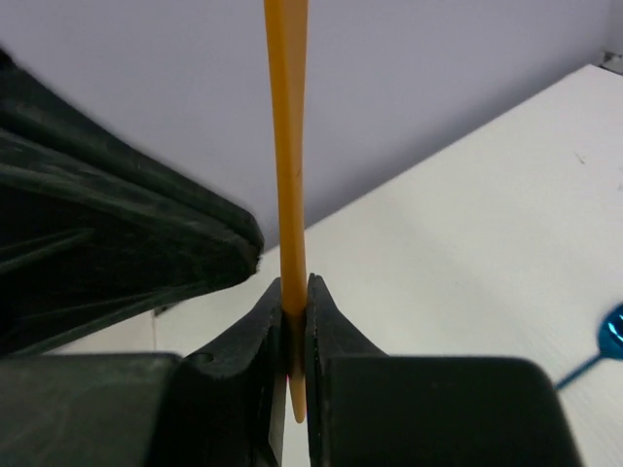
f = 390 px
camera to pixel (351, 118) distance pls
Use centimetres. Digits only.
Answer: 47.8
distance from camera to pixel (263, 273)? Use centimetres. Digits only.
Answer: 50.9
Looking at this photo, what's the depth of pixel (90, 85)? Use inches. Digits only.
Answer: 14.2
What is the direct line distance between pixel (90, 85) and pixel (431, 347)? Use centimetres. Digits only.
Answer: 40.9
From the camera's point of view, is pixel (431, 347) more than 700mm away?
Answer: No.
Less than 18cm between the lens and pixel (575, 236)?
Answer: No.
